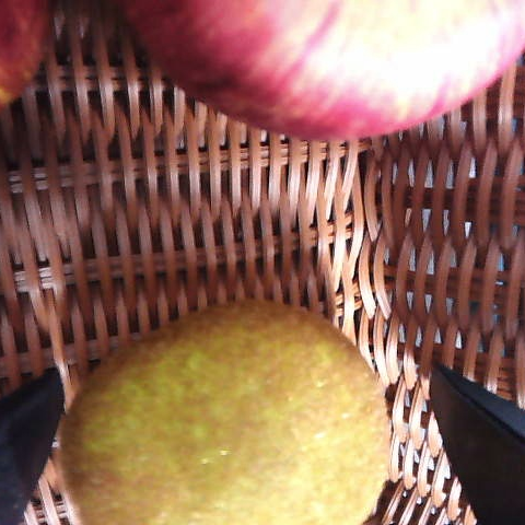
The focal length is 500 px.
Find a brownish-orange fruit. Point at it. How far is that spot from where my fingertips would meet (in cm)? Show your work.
Where the fingertips would meet: at (252, 382), depth ≈ 12.3 cm
Brownish-orange fruit: at (224, 420), depth ≈ 10.0 cm
Forward = object depth - fingertip depth = 10.0 - 12.3 = -2.3 cm
Right of the fingertips ≈ -0.6 cm
Down from the fingertips ≈ 0.2 cm
Straight-line distance = √(forward² + right² + down²) = √((-2.3)² + (-0.6)² + 0.2²) = 2.4 cm
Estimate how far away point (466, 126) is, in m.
0.109
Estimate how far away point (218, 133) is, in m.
0.124
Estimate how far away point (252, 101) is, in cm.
7.0
